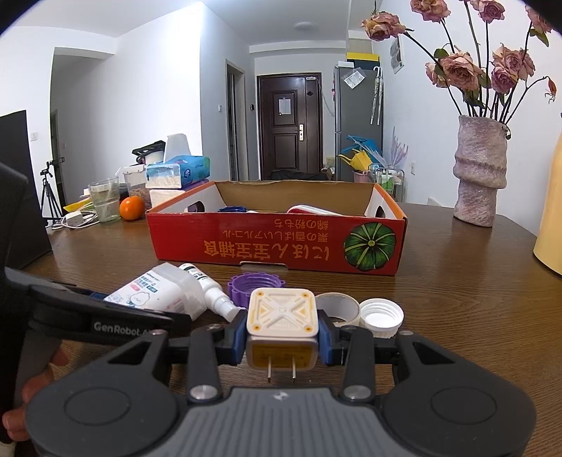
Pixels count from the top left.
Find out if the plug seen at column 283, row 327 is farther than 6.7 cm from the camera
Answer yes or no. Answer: yes
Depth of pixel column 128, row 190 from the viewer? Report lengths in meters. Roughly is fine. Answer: 0.59 m
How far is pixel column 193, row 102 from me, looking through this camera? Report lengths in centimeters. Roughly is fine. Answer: 240 cm
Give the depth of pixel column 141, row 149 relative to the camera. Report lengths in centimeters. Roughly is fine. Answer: 57 cm
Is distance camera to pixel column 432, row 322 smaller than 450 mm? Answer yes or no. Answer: yes
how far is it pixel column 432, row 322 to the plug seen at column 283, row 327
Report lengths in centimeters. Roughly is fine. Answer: 17 cm
